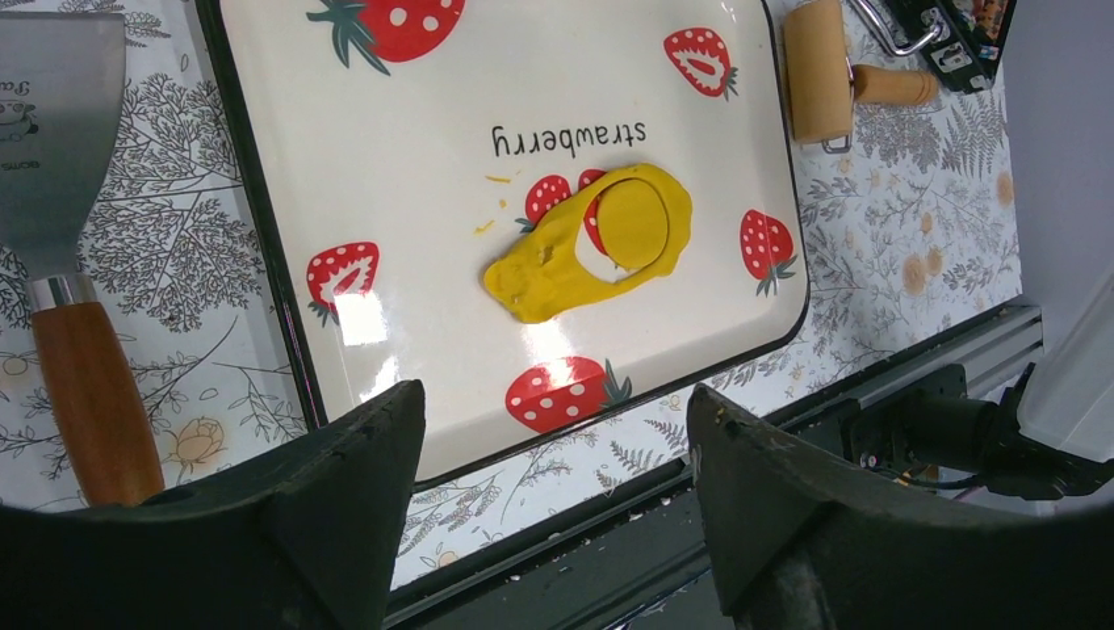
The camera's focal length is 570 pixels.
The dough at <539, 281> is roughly 2.6 inches across.
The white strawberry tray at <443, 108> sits 11.4 inches from the camera.
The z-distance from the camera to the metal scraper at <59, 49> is 8.4 inches.
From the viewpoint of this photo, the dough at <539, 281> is 12.3 inches away.
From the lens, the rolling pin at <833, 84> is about 15.9 inches away.
